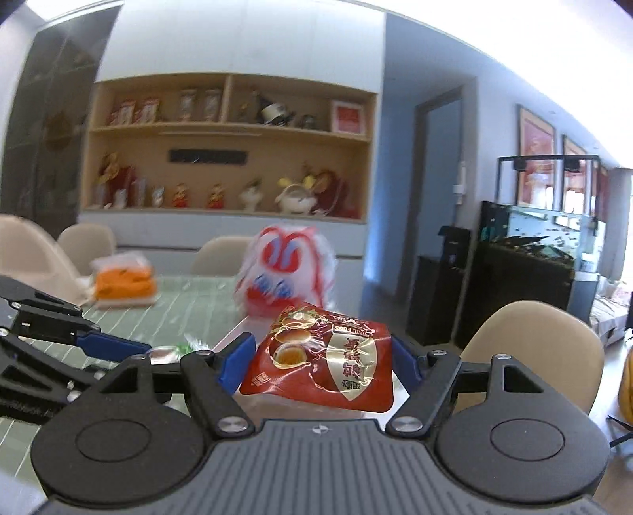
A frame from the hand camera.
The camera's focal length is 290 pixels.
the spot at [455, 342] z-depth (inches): 91
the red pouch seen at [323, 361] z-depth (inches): 5
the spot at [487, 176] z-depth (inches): 82
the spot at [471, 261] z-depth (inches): 85
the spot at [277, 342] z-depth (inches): 5
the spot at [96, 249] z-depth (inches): 45
